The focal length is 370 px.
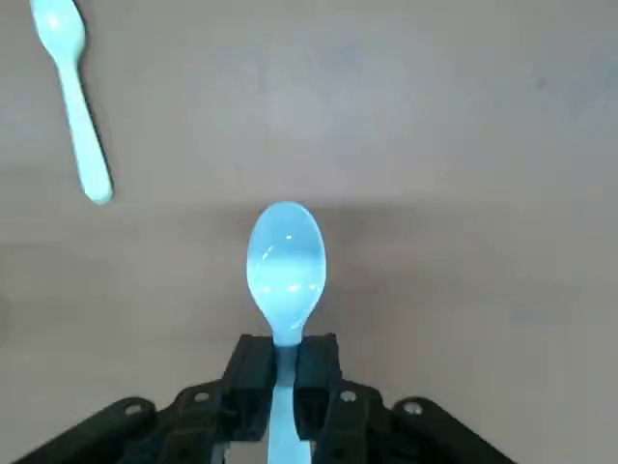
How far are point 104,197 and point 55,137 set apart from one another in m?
0.058

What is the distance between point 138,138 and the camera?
28.8cm

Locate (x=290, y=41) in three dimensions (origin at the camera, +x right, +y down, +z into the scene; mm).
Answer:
(-16, -143, 273)

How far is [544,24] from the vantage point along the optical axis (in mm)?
270

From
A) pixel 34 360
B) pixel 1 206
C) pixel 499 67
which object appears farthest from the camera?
pixel 34 360

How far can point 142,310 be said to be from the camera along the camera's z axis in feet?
1.046

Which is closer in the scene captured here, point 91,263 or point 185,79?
point 185,79

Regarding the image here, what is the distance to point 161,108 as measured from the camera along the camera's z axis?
0.931 feet

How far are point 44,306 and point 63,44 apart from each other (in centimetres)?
21.2

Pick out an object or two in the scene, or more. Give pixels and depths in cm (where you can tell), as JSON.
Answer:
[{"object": "green spoon", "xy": [71, 97], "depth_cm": 27.8}, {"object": "blue spoon", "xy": [286, 266]}]

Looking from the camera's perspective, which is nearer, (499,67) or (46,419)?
(499,67)

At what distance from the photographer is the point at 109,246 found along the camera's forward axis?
30.7cm

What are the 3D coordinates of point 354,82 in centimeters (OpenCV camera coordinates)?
(3.2, -11.5, 27.9)

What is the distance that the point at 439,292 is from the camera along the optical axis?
1.030 ft

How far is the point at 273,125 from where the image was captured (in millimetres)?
286

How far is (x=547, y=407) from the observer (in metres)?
0.337

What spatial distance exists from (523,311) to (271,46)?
0.297m

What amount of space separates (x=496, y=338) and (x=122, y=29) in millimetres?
389
